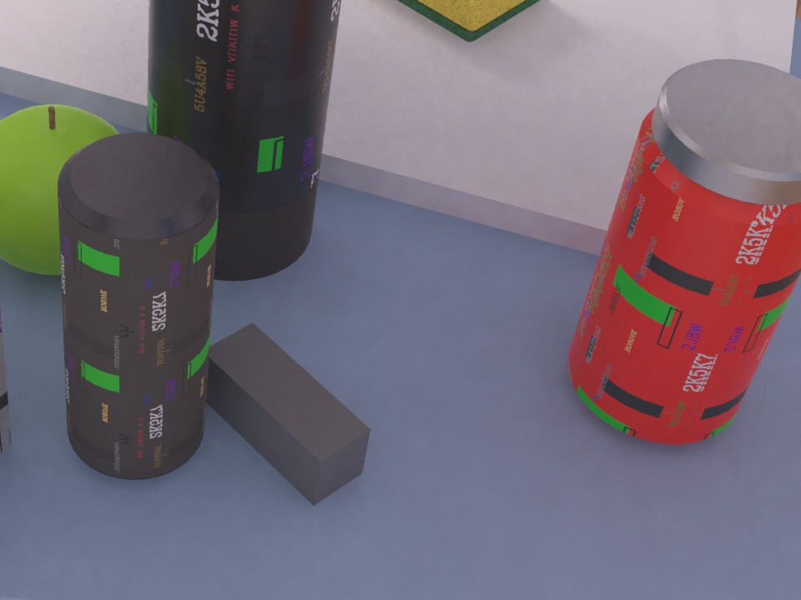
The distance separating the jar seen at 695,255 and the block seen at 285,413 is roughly 16.5 centimetres.
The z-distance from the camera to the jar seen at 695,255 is 53.2 centimetres.
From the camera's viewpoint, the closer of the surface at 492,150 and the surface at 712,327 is the surface at 712,327.
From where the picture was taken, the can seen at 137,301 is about 48.7 centimetres away.
